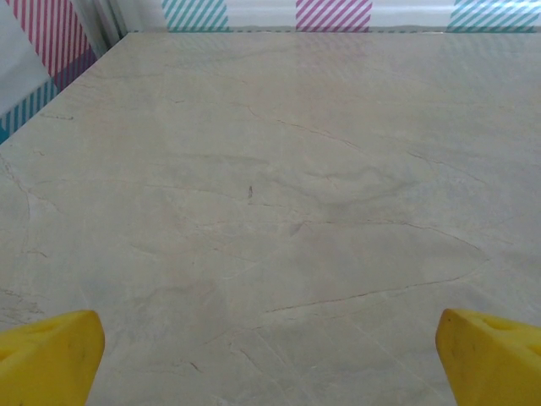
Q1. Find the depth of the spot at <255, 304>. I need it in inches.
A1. 6.4 inches

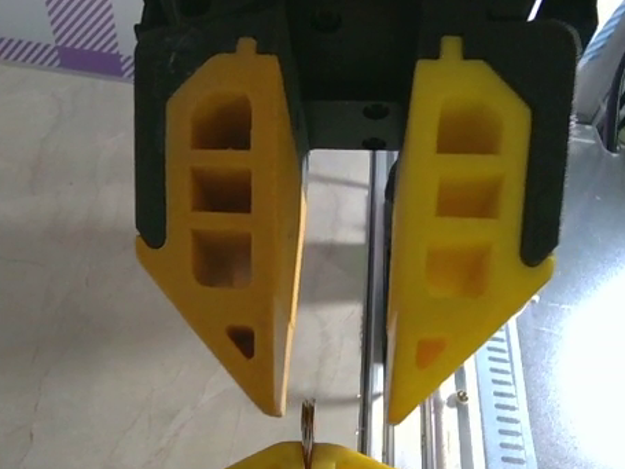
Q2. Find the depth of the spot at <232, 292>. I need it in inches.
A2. 3.7 inches

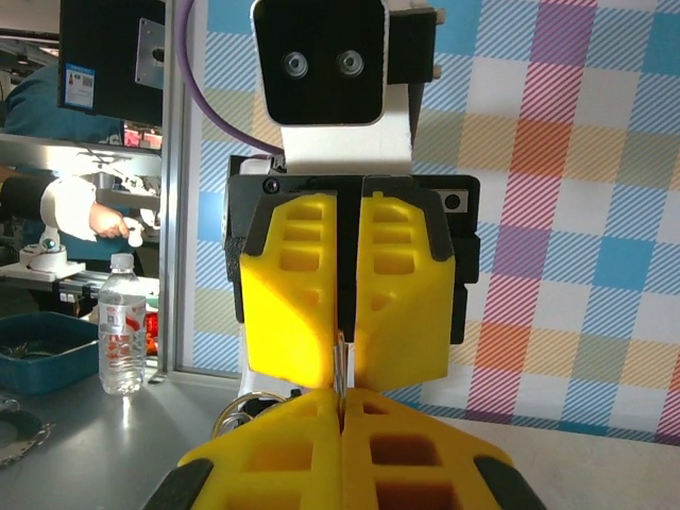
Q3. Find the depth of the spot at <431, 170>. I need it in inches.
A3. 27.4 inches

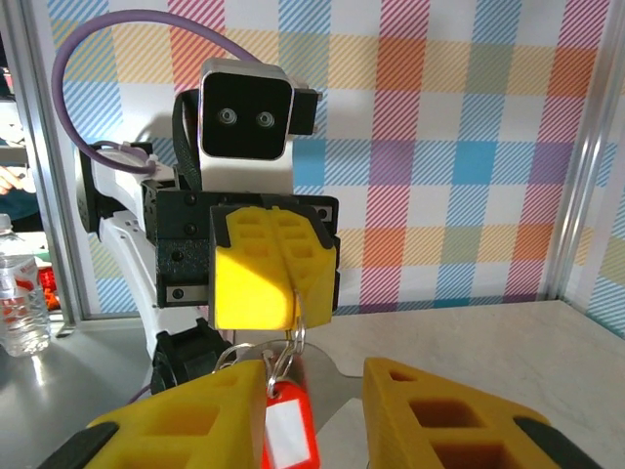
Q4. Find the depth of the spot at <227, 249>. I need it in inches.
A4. 5.8 inches

